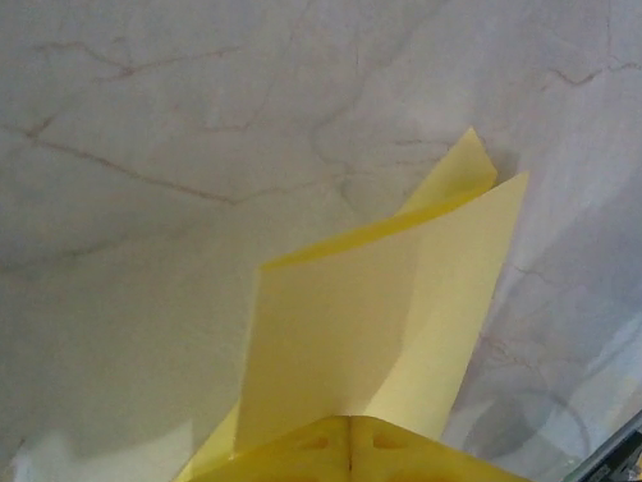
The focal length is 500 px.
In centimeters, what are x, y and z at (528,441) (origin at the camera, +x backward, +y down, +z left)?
(-23.7, 9.8, -10.2)

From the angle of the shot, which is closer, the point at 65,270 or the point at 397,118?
the point at 65,270

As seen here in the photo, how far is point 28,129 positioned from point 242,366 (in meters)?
0.057

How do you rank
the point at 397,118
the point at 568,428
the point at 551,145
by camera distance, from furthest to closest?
1. the point at 568,428
2. the point at 551,145
3. the point at 397,118

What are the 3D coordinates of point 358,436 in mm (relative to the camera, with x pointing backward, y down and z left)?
(-80, 32, -6)

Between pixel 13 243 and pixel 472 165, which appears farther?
pixel 472 165

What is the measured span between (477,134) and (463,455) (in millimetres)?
74

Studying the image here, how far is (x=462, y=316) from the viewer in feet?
0.455

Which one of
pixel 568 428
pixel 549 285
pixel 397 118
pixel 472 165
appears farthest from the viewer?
pixel 568 428

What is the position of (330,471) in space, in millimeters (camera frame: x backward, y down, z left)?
(-70, 33, -1)

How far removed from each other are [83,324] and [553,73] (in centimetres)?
12.1

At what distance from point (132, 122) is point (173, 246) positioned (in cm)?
2.0

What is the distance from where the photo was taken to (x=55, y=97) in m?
0.063

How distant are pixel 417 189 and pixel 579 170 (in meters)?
0.078

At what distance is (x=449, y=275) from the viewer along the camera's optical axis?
0.404 ft

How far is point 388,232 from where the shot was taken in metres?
0.104

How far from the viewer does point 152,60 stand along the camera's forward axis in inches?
2.67

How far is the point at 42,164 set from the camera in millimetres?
65

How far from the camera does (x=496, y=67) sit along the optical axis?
11.2cm

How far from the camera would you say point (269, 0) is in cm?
7.4

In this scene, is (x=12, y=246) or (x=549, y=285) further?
(x=549, y=285)

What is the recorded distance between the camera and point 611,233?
0.648 ft

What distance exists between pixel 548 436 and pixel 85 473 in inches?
9.44
